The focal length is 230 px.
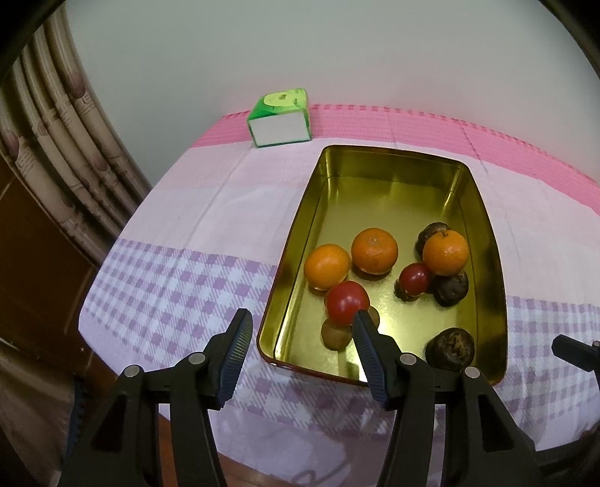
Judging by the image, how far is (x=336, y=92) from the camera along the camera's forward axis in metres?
0.403

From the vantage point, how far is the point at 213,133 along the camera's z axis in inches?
17.52

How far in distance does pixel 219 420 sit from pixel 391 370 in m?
0.162

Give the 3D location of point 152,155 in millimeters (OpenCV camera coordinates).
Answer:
(-570, -374, 689)

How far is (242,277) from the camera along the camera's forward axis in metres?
0.222

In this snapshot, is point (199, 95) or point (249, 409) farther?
point (199, 95)

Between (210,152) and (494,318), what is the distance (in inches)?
19.05

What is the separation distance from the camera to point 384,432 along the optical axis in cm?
12.8

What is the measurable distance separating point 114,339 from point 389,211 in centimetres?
36.4

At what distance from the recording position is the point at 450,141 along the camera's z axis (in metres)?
0.313

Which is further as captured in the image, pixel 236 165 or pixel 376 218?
pixel 236 165

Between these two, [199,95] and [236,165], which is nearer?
[236,165]

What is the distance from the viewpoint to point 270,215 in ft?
0.867

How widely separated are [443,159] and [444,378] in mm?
240

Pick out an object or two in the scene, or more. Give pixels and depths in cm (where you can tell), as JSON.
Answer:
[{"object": "gold tin tray", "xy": [390, 169], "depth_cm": 25.2}, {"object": "curtain", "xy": [56, 157]}]

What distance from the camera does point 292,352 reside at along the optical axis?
0.577 ft

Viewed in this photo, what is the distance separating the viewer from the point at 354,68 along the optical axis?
13.59 inches

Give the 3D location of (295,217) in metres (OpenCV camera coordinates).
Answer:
(-0.005, -0.029, 0.189)
